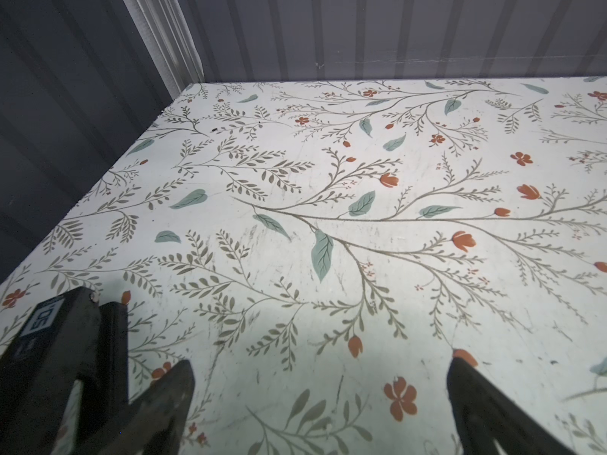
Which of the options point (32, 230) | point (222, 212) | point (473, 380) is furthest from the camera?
point (32, 230)

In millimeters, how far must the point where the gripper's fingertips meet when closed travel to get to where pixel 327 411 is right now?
48

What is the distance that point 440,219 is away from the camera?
18.5 cm

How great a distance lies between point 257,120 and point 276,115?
23 mm

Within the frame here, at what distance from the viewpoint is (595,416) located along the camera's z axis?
0.11 m

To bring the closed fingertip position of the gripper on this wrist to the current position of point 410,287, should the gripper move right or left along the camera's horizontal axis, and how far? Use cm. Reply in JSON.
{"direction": "right", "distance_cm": 6.2}

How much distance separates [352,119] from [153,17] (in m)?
0.30

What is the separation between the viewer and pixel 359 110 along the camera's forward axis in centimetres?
28.8

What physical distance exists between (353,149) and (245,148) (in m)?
0.11

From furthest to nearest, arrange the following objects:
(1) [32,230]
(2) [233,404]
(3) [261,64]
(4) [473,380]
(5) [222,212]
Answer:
(3) [261,64], (1) [32,230], (5) [222,212], (2) [233,404], (4) [473,380]

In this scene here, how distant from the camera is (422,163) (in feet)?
0.73

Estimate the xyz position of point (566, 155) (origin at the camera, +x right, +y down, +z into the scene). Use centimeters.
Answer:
(22.7, -5.8, 20.6)

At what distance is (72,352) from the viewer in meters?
0.13

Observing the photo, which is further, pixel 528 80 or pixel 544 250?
pixel 528 80

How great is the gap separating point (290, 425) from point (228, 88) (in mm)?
371

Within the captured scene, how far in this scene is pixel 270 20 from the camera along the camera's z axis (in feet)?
1.15

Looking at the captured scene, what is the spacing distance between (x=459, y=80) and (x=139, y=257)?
380 millimetres

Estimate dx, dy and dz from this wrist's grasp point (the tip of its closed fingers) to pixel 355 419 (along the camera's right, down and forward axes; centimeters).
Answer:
(2.0, 3.6, 2.9)

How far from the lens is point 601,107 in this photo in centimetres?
23.7

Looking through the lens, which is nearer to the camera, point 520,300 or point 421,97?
point 520,300

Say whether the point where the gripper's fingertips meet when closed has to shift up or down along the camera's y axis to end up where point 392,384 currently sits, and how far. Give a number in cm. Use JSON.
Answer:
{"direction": "down", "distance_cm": 2.5}

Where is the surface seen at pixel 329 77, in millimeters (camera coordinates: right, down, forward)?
(41, -212, 386)

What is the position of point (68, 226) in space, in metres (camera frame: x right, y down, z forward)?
(-0.203, -0.001, 0.234)

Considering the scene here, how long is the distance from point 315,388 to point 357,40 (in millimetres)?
385

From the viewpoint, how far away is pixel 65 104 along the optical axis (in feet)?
0.90

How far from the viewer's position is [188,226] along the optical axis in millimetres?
216
